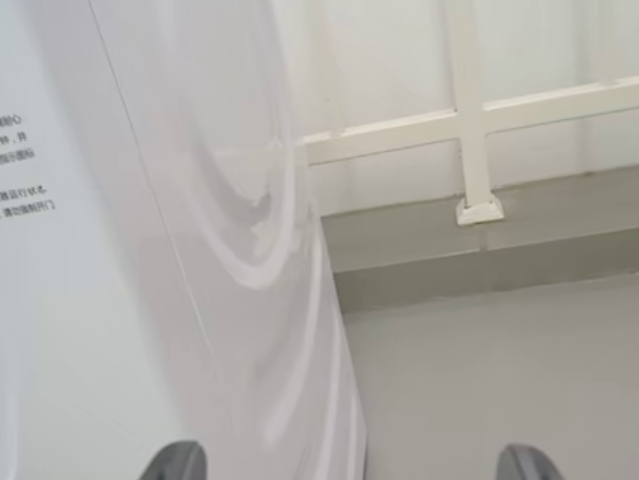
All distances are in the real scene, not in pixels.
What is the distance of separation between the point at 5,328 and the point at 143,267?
0.227 feet

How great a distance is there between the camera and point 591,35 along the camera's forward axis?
3.847 feet

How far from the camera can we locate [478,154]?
121.0 centimetres

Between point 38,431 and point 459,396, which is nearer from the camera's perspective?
point 38,431

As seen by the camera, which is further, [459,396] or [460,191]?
[460,191]

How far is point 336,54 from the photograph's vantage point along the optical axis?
1222mm

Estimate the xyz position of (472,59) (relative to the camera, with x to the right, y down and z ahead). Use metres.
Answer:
(0.225, -0.259, 1.166)

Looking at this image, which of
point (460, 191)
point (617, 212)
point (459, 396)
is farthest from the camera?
point (460, 191)

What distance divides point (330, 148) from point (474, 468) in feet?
2.049

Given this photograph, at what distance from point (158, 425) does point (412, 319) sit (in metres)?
0.830

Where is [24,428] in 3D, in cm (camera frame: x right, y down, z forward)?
(-14.3, 9.0, 34.7)

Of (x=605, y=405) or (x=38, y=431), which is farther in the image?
(x=605, y=405)

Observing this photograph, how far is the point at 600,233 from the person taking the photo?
3.625ft

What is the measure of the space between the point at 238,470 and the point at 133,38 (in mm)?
218

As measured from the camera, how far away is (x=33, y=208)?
30.4 cm

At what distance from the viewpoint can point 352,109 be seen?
1246 millimetres

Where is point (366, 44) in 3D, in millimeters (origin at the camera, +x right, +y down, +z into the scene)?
(69, -289, 1209)

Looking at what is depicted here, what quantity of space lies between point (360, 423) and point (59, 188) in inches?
24.12

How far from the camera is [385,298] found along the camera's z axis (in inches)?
46.57

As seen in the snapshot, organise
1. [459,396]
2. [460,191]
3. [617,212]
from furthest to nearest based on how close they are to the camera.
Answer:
1. [460,191]
2. [617,212]
3. [459,396]

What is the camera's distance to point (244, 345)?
44.3cm

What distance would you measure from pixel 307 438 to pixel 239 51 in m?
0.282

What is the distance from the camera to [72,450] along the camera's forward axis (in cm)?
34.9
